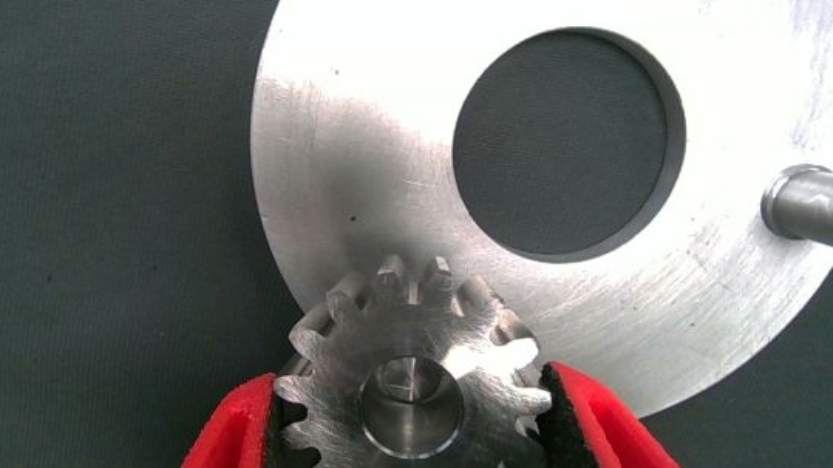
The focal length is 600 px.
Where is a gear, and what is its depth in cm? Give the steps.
Position in the image: (391, 433)
Opposite edges: (297, 449), (533, 340)
Size in the image = √((533 − 297)² + (449 − 340)²) = 260 px
Physical size ≈ 3.8 cm
Distance from the camera = focal length × physical size ÷ size in the image = 600 × 3.8 ÷ 260 = 8.8 cm
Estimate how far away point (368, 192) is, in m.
0.13
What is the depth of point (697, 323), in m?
0.14
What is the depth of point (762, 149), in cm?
13.0
